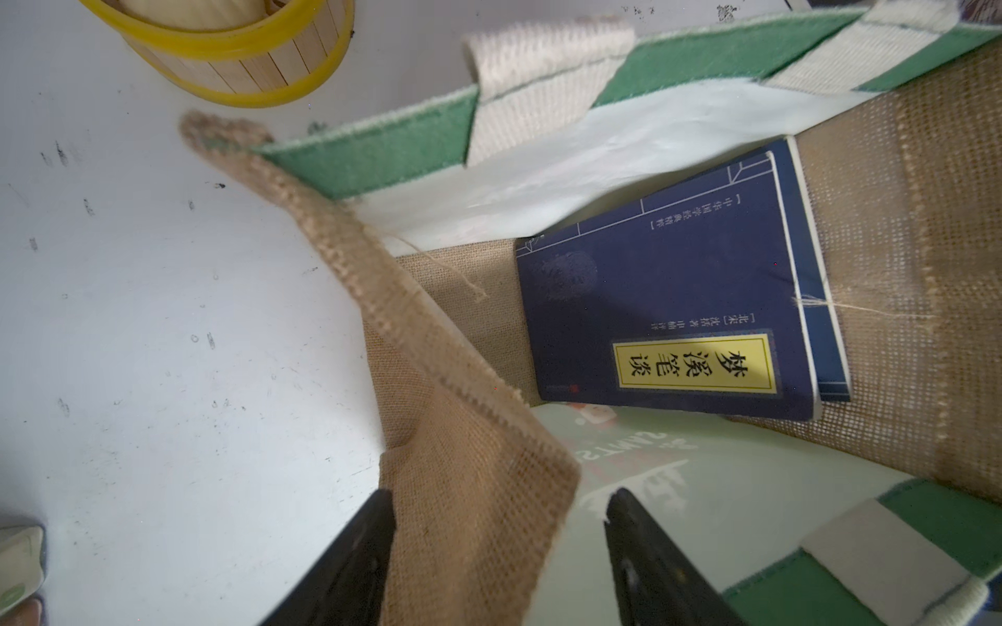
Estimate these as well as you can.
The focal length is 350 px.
**Any idea how wide the yellow label is, in inches?**
1.2

